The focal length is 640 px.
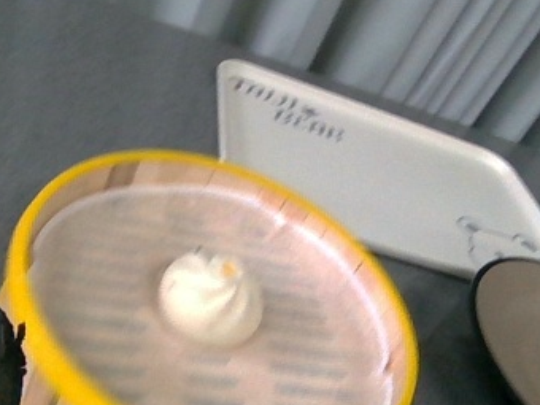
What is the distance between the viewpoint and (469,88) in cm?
83.1

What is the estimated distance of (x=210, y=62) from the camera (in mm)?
701

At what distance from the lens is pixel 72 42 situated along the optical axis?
60.6 cm

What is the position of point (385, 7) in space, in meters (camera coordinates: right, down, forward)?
(0.133, -0.227, 0.755)

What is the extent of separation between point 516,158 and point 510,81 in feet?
0.330

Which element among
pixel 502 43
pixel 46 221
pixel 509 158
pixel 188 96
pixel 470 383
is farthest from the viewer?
pixel 509 158

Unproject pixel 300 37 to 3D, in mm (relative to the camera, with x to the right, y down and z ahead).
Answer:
(35, -192, 749)

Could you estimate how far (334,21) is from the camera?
0.793 m

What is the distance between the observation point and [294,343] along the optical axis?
1.172ft

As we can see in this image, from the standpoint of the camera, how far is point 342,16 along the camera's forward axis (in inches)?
30.95

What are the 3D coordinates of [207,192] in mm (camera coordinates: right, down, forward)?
(-41, -6, 407)

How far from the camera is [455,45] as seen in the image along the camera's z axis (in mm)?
781

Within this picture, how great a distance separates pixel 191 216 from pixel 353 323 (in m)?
0.119

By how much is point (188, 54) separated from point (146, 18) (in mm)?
86

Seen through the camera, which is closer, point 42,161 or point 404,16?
point 42,161

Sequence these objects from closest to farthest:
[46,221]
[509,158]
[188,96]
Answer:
[46,221] < [188,96] < [509,158]

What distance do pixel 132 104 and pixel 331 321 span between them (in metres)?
0.284

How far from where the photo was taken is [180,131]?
55.3 centimetres

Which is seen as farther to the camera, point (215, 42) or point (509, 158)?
point (509, 158)

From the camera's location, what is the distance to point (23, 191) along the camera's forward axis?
0.405 meters

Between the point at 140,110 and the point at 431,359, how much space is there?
314 millimetres

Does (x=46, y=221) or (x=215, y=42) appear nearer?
(x=46, y=221)

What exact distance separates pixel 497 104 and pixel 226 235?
60.1 centimetres
